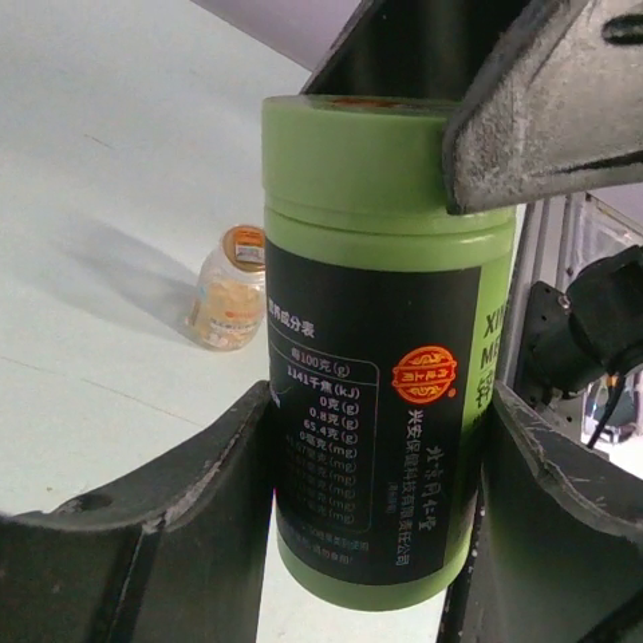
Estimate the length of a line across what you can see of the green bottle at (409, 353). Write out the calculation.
Physical size ≈ 4.5 cm
Edge pixels: (269, 353), (497, 353)
Size in the image = 497 − 269 = 228 px
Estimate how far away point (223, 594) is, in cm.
9.2
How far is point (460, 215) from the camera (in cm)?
8.8
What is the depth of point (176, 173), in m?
0.49
